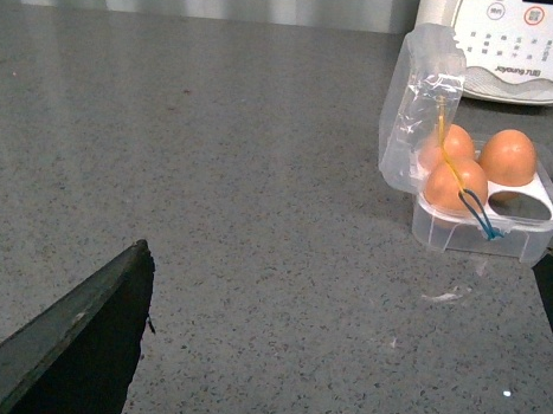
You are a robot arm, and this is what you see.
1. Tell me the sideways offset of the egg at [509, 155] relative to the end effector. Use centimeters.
right by 14.3
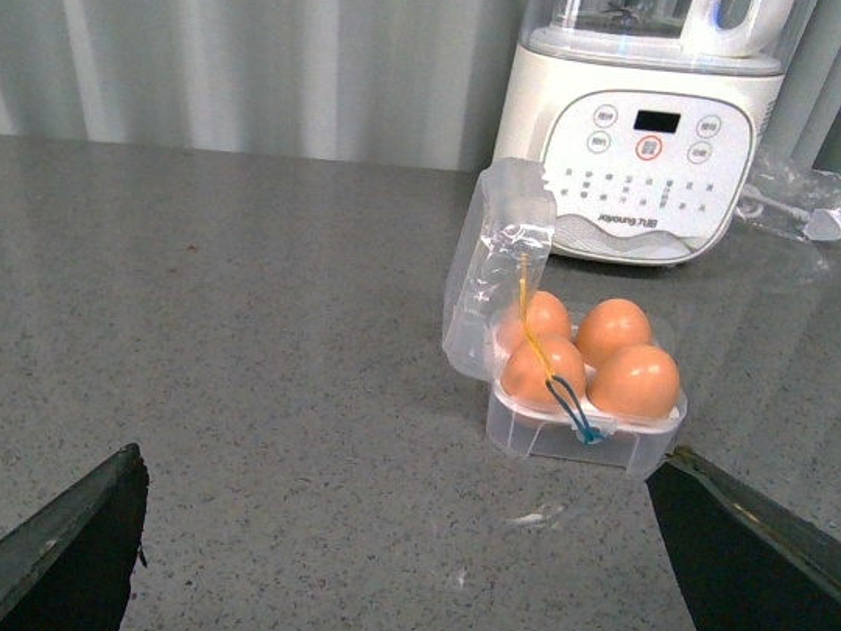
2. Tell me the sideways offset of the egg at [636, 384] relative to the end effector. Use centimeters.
right by 13.6
